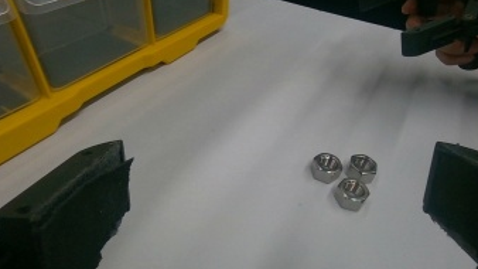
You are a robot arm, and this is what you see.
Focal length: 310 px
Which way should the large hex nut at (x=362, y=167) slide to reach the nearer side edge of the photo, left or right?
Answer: right
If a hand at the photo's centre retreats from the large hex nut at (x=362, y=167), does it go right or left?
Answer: left
